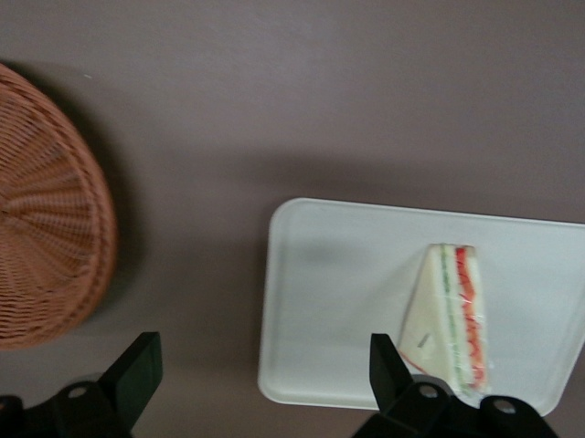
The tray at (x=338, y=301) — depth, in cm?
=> About 40.4 centimetres.
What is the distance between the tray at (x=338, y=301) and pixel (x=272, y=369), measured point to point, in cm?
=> roughly 12.1 centimetres
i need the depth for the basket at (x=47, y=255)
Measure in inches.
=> Roughly 14.6 inches.
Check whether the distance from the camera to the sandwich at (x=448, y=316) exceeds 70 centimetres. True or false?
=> false
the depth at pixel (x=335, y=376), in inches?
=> Close to 17.2 inches.
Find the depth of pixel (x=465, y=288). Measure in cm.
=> Estimated at 36.1 centimetres.
